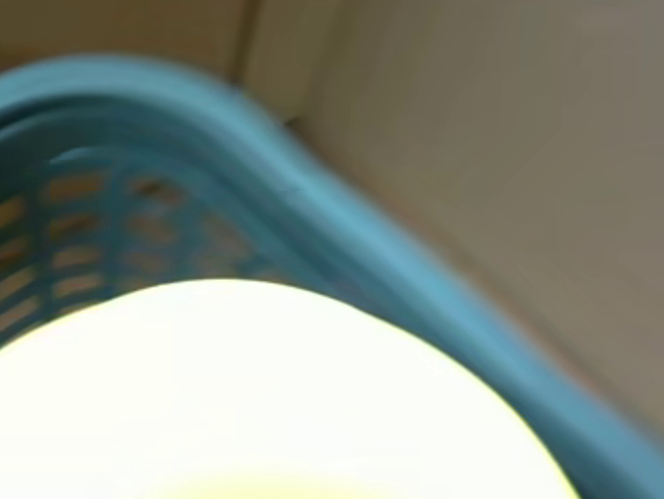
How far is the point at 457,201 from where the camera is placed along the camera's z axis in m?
0.596

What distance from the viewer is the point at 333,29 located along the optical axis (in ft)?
1.926

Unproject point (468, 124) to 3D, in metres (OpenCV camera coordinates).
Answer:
(0.113, -0.106, 0.548)

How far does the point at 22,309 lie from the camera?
27.7cm

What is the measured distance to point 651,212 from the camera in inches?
19.16

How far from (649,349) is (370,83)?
12.72 inches

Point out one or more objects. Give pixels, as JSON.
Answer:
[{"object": "teal mesh basket", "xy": [62, 103]}]

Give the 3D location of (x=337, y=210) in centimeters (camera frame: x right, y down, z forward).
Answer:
(0.1, -1.4, 22.9)

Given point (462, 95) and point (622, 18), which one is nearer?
point (622, 18)

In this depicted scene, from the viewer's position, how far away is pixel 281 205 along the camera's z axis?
227 millimetres

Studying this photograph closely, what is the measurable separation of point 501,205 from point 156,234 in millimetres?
373

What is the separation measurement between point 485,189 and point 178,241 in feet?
1.199

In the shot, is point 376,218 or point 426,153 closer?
point 376,218

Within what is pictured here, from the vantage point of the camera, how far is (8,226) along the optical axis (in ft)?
0.766

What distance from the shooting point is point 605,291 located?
54.4cm

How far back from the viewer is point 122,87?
0.757 ft

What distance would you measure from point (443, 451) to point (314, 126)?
2.050 feet

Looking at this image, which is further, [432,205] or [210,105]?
[432,205]
